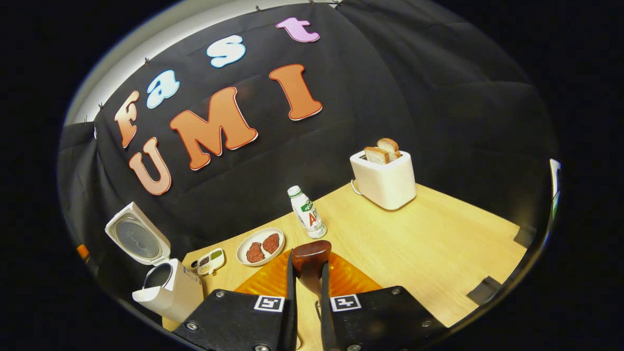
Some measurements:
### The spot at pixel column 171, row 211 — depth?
68.3 cm.

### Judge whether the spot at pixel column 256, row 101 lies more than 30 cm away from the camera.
Yep.

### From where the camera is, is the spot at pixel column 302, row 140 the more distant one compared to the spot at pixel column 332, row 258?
Yep.

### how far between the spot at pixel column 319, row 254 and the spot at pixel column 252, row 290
5.6 cm.

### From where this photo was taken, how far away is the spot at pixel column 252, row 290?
7.5 cm.

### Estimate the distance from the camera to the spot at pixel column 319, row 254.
11.1 cm.

